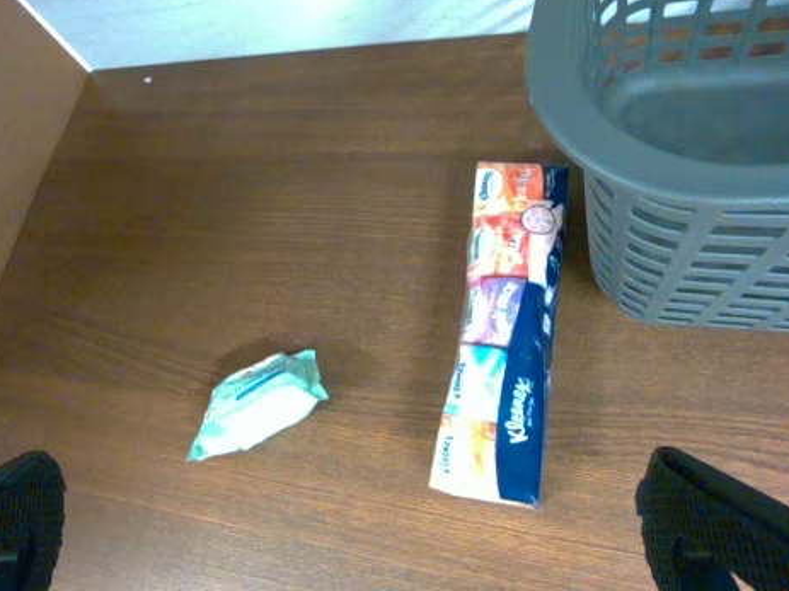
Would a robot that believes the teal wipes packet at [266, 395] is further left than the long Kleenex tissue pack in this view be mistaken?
No
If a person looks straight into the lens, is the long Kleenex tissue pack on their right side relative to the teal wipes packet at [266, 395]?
No
